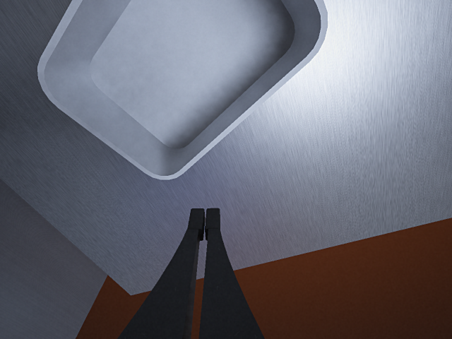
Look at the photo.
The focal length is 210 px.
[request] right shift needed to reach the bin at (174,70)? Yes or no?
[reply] No
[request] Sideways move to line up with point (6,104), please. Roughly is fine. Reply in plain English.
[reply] The left/right gap between the gripper fingers and point (6,104) measures 11 inches left.
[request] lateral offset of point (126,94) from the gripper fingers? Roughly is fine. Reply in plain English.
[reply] The off-center distance of point (126,94) from the gripper centerline is 5 inches left.
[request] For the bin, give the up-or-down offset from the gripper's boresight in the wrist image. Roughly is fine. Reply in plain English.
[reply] Viewed through the wrist-mounted camera, the bin is displaced vertically from the gripper's boresight by 2 inches up.
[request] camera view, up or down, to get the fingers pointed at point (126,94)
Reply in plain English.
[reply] Judging by the wrist camera, the tool tip reaches alignment with point (126,94) by moving up.
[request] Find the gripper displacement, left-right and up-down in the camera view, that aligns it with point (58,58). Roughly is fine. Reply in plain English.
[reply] Lining up the fingers on point (58,58) means moving them 6 inches left and 3 inches up.
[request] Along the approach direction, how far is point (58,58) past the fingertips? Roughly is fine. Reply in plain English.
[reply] Ignoring sideways offset, point (58,58) is ahead of the fingertips along the approach axis by 6 inches.
